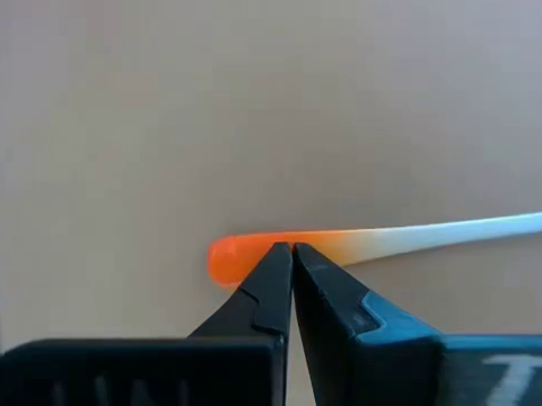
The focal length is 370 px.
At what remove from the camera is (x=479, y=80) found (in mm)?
106

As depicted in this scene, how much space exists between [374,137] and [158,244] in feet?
0.277

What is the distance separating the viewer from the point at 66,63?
0.153 metres

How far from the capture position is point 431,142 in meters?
0.109

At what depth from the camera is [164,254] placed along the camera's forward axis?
134 mm

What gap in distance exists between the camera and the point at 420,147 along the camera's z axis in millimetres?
110

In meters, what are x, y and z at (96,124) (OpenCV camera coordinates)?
(-0.070, -0.032, 0.146)

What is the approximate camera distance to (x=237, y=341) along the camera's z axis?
0.037 m

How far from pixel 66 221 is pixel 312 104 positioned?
0.360 ft

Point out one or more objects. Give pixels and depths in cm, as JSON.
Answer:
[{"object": "spoon", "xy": [413, 236], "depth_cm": 11.1}]

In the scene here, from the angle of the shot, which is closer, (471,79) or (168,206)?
(471,79)

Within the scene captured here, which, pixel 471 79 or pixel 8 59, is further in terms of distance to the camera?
pixel 8 59

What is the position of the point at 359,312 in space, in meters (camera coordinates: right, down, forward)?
(0.016, 0.020, 0.067)

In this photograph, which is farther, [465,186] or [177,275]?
[177,275]

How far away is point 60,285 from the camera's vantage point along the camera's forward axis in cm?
14.9

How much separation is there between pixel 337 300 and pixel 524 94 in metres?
0.082

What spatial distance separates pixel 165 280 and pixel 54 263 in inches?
2.14

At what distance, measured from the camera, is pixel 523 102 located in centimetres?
10.3
